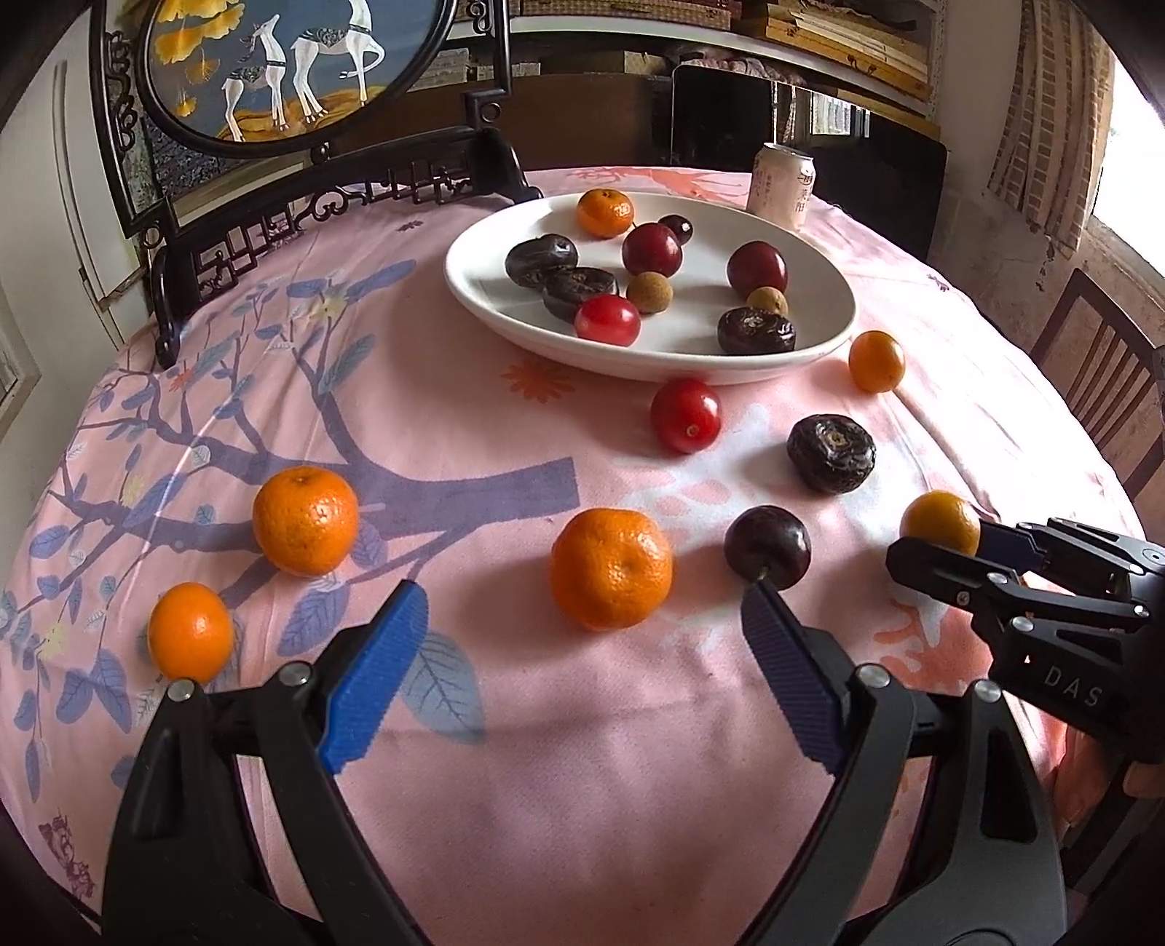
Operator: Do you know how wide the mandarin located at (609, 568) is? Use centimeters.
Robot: About 3.7 cm.
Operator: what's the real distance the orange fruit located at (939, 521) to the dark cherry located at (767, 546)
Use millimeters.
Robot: 73 mm or so.
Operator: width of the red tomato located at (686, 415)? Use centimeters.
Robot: I'd estimate 2.9 cm.
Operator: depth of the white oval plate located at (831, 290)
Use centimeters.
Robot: Maybe 24.5 cm.
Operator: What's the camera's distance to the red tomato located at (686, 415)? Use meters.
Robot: About 0.173 m.
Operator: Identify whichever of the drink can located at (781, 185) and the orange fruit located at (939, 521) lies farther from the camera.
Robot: The drink can, it's more distant.
